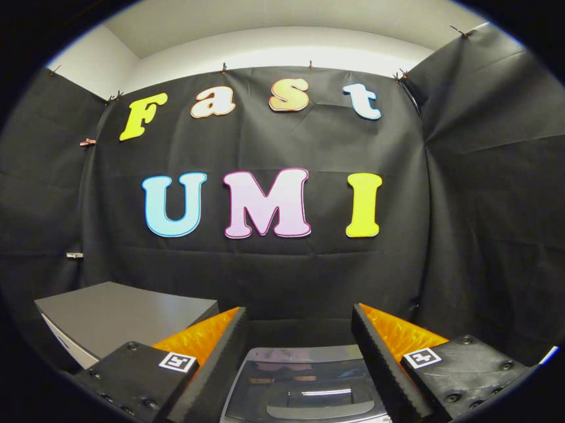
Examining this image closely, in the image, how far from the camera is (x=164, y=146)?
90.5 centimetres

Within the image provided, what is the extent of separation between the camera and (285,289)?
847 mm

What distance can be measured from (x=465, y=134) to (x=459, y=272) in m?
0.68

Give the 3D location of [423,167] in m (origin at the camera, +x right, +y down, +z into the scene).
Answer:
(0.688, -0.262, 0.878)

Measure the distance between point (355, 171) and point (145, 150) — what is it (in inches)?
40.91

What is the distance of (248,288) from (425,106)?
1.36 meters

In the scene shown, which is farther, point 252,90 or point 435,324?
point 252,90

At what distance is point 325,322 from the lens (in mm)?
827

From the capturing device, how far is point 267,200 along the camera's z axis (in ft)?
2.89

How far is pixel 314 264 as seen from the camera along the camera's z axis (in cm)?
85.4

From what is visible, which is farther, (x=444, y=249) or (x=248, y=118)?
(x=248, y=118)

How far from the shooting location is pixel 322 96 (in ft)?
3.04

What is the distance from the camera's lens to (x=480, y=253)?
54.2cm

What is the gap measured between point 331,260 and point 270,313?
0.38m

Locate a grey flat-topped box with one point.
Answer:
(120, 314)

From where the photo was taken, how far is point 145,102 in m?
0.93

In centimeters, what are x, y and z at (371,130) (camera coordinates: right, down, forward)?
(42.1, -45.7, 91.0)
